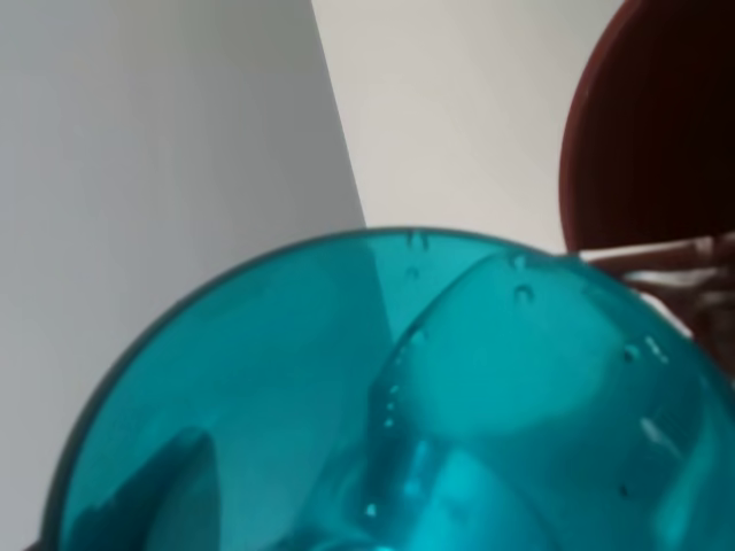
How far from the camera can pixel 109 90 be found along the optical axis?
35.3 cm

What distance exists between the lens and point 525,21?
262 millimetres

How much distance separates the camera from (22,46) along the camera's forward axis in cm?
33.5

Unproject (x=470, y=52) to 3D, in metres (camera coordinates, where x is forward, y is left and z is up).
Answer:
(0.288, -0.043, 0.090)

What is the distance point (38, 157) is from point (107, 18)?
0.274 feet

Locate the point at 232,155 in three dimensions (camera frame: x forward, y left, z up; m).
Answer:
(0.384, 0.073, 0.064)

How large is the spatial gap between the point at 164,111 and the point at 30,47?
0.221ft

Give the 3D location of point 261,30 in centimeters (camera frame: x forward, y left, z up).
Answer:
(40.4, 6.0, 13.9)

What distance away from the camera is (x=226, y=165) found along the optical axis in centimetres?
38.1

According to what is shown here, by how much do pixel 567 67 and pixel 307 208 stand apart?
0.622 ft

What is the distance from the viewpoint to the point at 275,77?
15.98 inches

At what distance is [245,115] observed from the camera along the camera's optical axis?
0.392m

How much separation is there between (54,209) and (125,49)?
93mm

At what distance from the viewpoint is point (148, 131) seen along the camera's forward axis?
0.361 meters

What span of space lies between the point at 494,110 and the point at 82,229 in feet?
0.659

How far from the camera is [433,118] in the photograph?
0.310 m

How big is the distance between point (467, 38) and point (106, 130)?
0.600 feet

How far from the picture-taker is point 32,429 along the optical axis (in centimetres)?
31.0
